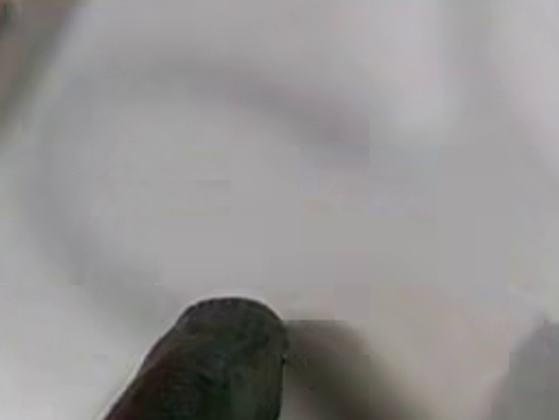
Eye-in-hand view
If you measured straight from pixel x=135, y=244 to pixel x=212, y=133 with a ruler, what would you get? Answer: 18 mm.
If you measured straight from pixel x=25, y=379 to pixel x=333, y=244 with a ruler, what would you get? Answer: 42 mm.
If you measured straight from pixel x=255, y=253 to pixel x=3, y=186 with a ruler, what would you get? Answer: 34 mm.
